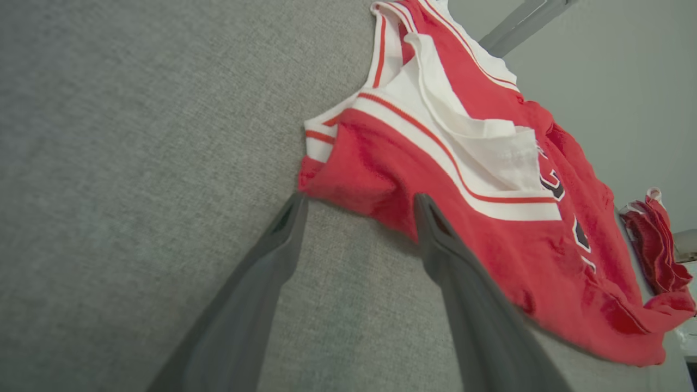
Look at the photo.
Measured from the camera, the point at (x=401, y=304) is 12.2 cm away.
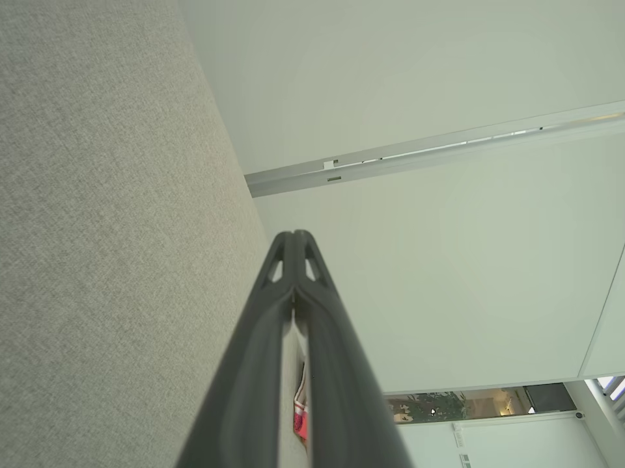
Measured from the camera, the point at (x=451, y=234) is 84.7 cm away.
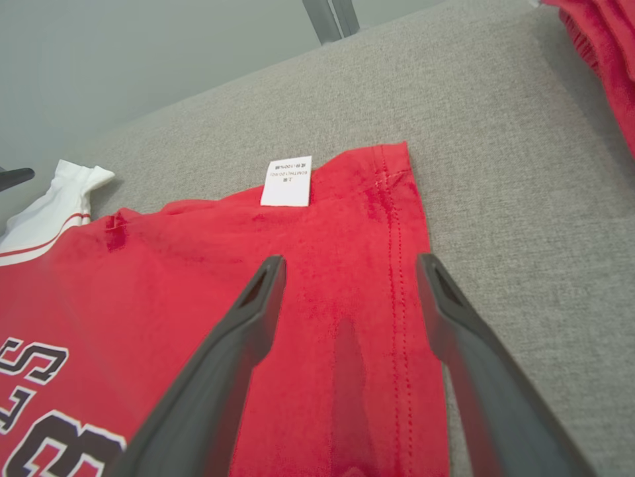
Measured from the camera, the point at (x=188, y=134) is 29.7 cm away.
